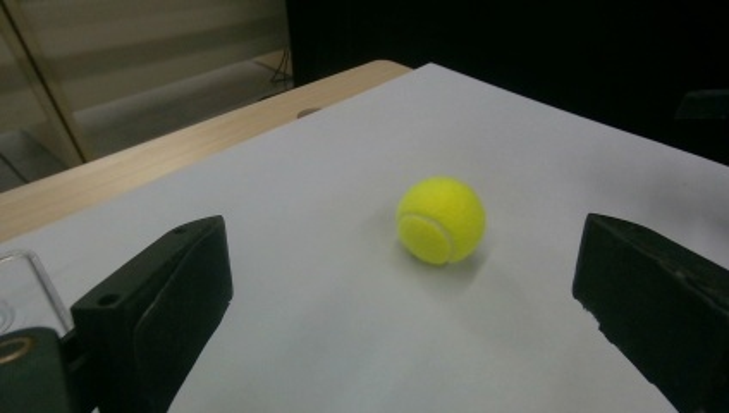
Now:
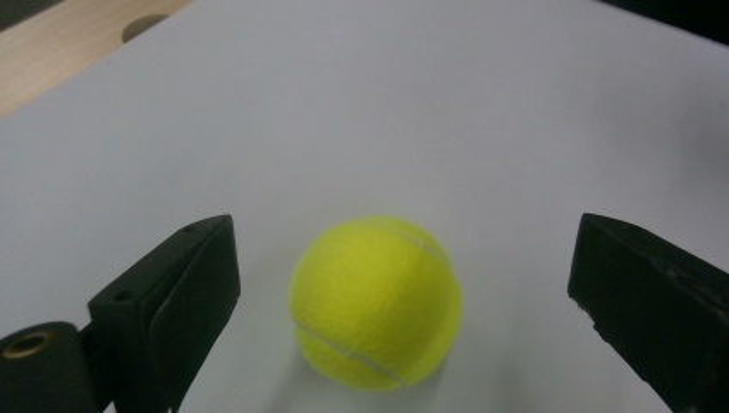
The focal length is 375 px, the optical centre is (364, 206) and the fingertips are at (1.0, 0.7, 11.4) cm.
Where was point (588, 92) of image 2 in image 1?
[585, 168]
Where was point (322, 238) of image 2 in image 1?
[417, 184]
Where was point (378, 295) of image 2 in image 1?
[447, 198]
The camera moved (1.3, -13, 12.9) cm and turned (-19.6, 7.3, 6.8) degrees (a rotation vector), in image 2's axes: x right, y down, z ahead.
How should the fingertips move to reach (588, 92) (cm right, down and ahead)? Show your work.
In image 1: (585, 168)
Lens distortion: small
Corrected for the turn = (585, 168) rotated by (19.6, -7.3, -6.8) degrees = (530, 10)
Shift in y = 10 − 92 = -82 px
Pixels from centre = 10 − 206 = -196 px
Depth = (focal length × move down − pixels from centre × move ahead) ÷ shift = (375 × (-13) − (-196) × 12.9) ÷ (-82) = (-4875 − (-2528.4)) ÷ (-82) = -2346.6 ÷ (-82) = 28.6 cm
Right of the camera ≈ 17.2 cm
Down from the camera ≈ -8.9 cm
Offset = (right, down, depth) − fingertips = (17.2, -8.9, 28.6) − (1.0, 0.7, 11.4) = (16.2, -9.6, 17.2) cm
Between the fingers? no
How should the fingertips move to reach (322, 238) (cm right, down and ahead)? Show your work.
In image 1: (417, 184)
Lens distortion: small
Corrected for the turn = (417, 184) rotated by (19.6, -7.3, -6.8) degrees = (360, 44)
Shift in y = 44 − 238 = -194 px
Pixels from centre = 44 − 206 = -162 px
Depth = (focal length × move down − pixels from centre × move ahead) ÷ shift = (375 × (-13) − (-162) × 12.9) ÷ (-194) = (-4875 − (-2089.8)) ÷ (-194) = -2785.2 ÷ (-194) = 14.4 cm
Right of the camera = (x − centre x) × depth ÷ focal length = (322 − 364) × 14.4 ÷ 375 = -1.6 cm
Down from the camera = (y − centre y) × depth ÷ focal length = (238 − 206) × 14.4 ÷ 375 = 1.2 cm
Offset = (right, down, depth) − fingertips = (-1.6, 1.2, 14.4) − (1.0, 0.7, 11.4) = (-2.6, 0.5, 3.0) cm
Between the fingers? no
